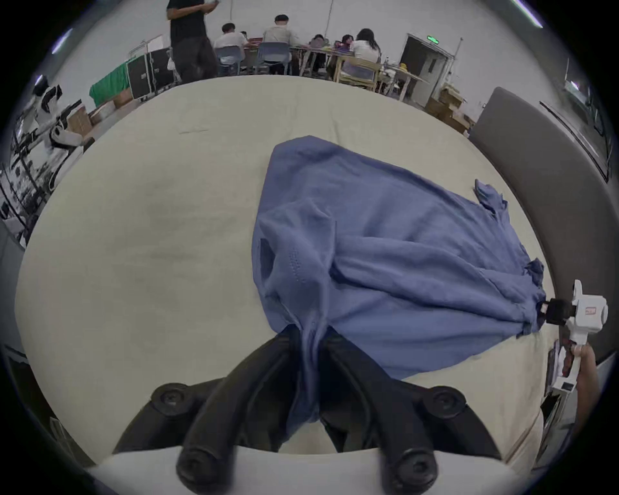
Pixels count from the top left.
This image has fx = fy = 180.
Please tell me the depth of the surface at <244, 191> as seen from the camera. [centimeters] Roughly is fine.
21
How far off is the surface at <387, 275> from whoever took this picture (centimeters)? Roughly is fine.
17
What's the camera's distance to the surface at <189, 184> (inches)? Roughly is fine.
8
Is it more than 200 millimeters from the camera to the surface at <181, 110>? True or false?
true
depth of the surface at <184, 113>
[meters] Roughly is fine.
0.34
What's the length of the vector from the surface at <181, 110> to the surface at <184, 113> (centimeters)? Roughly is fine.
6
